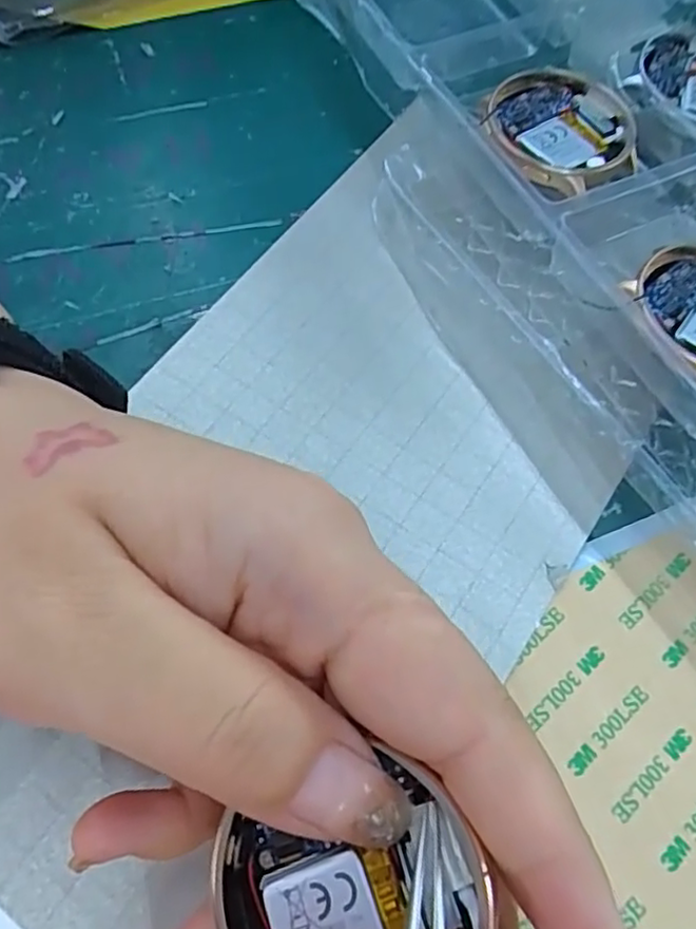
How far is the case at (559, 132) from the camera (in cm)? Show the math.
Endpoints: (481, 122), (635, 122)
Physical size ≈ 4.7 cm
Size in the image = 635 − 481 = 154 px
Focal length ≈ 660 px
Distance = focal length × physical size ÷ size in the image = 660 × 4.7 ÷ 154 = 20.1 cm
